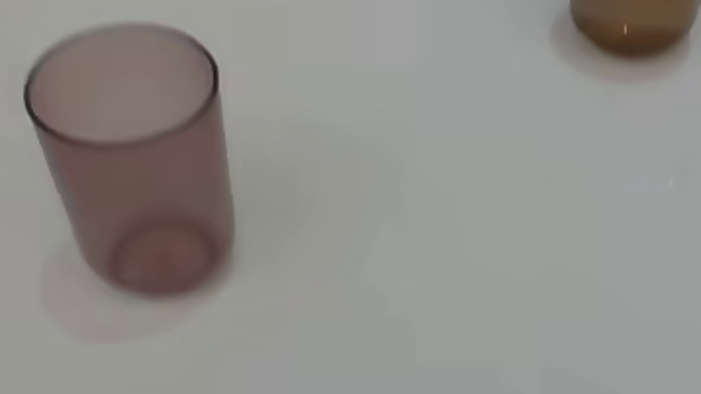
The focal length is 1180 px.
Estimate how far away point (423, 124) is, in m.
0.550
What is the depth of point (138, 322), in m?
0.472
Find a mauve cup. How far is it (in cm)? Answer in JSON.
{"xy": [132, 157], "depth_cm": 40.8}
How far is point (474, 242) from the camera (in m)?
0.502
